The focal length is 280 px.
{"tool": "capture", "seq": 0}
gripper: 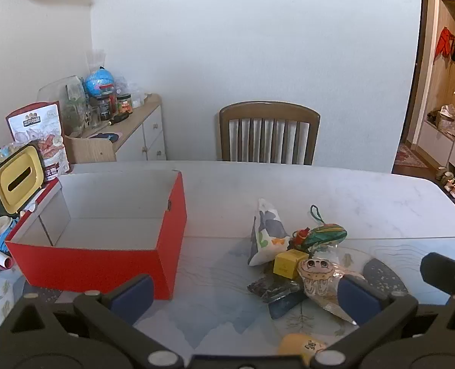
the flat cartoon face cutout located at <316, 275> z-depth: 0.36 meters
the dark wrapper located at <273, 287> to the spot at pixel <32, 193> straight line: 0.66 meters
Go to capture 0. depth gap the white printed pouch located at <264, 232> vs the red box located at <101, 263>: 0.07 meters
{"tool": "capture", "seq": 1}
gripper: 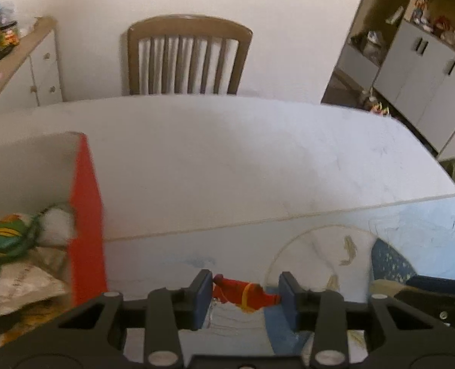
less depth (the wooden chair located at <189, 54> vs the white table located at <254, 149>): the white table
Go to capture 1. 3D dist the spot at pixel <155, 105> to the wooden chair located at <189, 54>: 0.65 meters
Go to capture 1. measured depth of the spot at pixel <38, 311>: 0.19 meters
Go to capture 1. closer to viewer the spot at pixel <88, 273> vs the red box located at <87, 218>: the spot at pixel <88, 273>
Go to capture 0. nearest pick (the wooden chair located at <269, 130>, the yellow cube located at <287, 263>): the yellow cube
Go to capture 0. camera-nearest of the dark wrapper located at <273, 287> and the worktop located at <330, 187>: the dark wrapper
